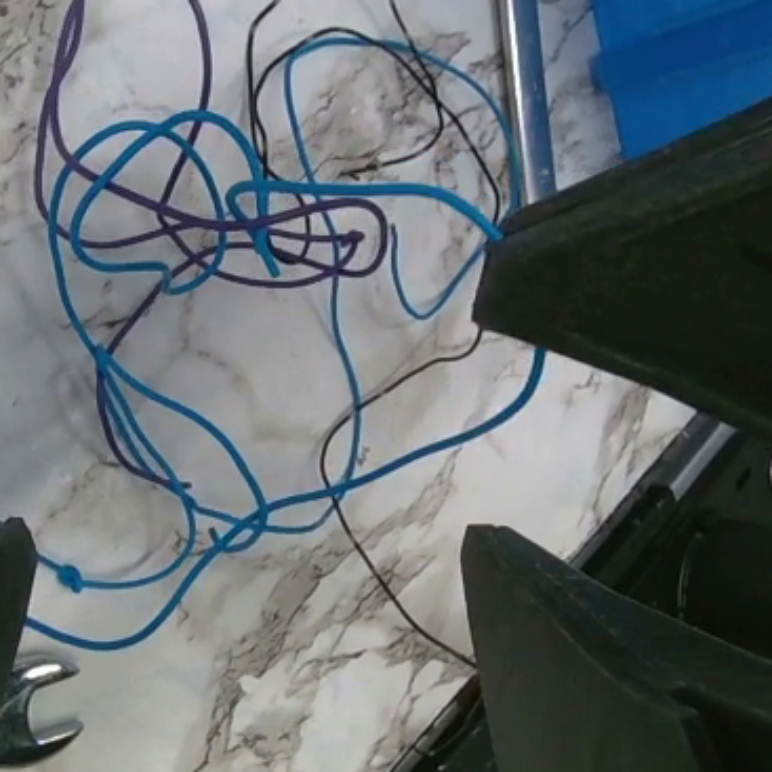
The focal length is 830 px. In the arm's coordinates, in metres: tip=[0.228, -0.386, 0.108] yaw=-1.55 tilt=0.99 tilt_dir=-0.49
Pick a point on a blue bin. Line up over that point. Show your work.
Blue bin: pixel (714, 17)
Spot straight below the gripper: (66, 500)
Gap right in the picture ≈ 0.222 m
Gap up in the picture ≈ 0.164 m
Picture right, in the arm's axes = (cos(yaw), sin(yaw)) = (cos(-1.55), sin(-1.55)) = (0.021, -1.000)
Picture up, in the arm's axes = (-sin(yaw), cos(yaw)) = (1.000, 0.021)
Move = gap right × picture right + gap up × picture up = 0.222 × (0.021, -1.000) + 0.164 × (1.000, 0.021) = (0.169, -0.219) m
New position = tip + move = (0.228, -0.386) + (0.169, -0.219) = (0.397, -0.605) m
Length of the move = √(0.169² + (-0.219)²) = 0.277 m
Lined up before the move (within 0.02 m)? 0.277 ≥ 0.02, so no
